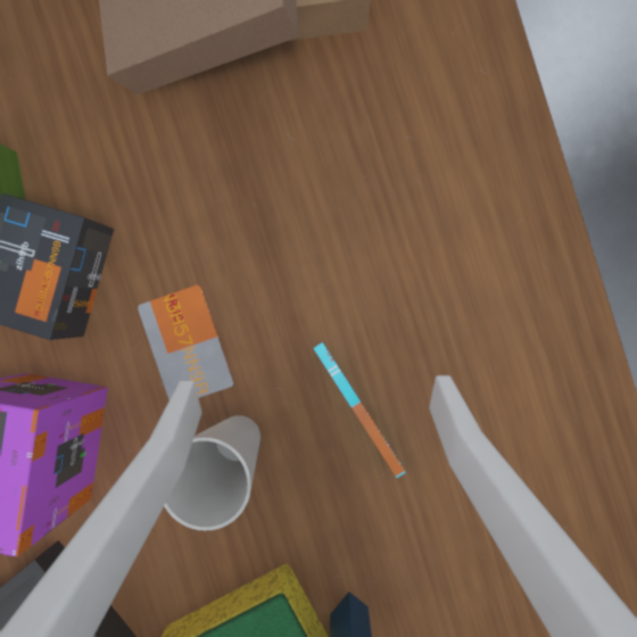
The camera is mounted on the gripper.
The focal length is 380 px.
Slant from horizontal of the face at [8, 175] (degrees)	90
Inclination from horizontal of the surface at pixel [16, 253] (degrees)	0
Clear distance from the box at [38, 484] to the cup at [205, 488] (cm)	9
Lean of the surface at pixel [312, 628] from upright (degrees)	0
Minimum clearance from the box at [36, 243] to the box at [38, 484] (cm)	4
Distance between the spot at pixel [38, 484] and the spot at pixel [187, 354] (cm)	12
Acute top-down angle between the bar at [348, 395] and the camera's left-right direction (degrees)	57
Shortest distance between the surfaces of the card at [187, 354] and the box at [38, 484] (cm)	4
